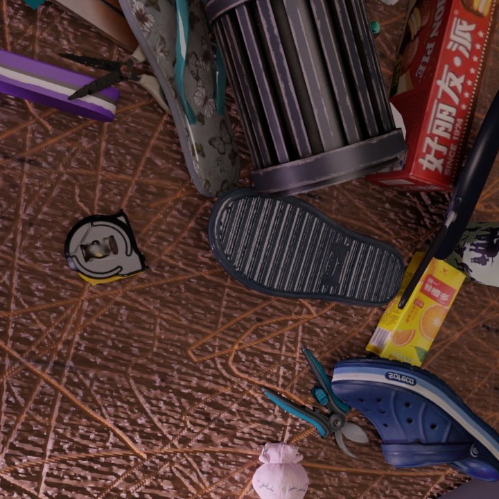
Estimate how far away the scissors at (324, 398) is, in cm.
72.9
